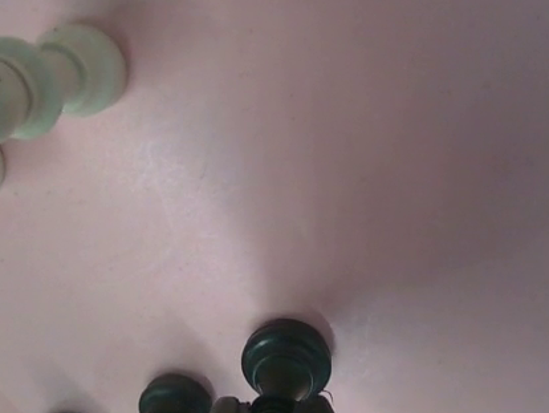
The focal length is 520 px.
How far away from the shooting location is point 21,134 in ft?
0.250

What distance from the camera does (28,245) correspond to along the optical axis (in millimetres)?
115

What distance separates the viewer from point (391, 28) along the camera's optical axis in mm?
88

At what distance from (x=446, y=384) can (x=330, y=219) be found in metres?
0.046

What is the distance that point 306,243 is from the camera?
104 millimetres

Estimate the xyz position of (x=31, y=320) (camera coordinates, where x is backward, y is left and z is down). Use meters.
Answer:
(-0.123, 0.059, 0.028)

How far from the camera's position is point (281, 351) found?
107mm

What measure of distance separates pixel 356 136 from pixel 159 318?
0.196 feet

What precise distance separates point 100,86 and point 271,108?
0.030m

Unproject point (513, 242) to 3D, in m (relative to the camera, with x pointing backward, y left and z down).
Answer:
(-0.097, -0.045, 0.007)

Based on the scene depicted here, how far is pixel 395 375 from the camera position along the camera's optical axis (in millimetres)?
112

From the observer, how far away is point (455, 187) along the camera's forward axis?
9.6 centimetres

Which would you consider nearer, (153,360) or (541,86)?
(541,86)

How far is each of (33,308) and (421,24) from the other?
10.4cm

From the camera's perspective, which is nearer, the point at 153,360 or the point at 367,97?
the point at 367,97

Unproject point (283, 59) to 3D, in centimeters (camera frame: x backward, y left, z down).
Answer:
(-9.2, -0.1, -2.6)

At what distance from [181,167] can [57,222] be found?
32 millimetres

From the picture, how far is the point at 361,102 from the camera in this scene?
9.3cm

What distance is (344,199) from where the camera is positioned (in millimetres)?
100

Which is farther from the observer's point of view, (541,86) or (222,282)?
(222,282)
